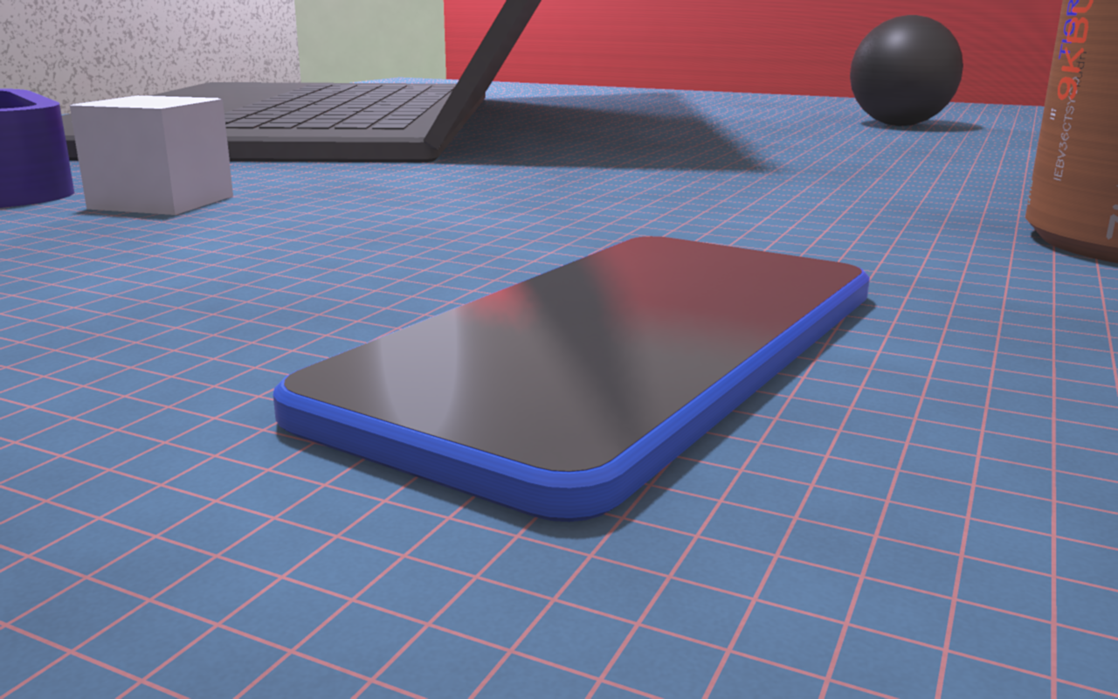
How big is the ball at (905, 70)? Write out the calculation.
Real size: about 6.4 cm
Edges: (851, 70), (962, 70)
Size in the image = 962 - 851 = 111 px
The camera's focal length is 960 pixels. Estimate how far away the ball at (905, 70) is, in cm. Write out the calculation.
Depth = focal length * real size / size in the image = 960 * 6.4 / 111 = 55.4 cm
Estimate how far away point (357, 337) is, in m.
0.220
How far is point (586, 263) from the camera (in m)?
0.252
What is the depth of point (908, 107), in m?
0.580
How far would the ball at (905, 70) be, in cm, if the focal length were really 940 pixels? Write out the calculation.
Depth = focal length * real size / size in the image = 940 * 6.4 / 111 = 54.2 cm
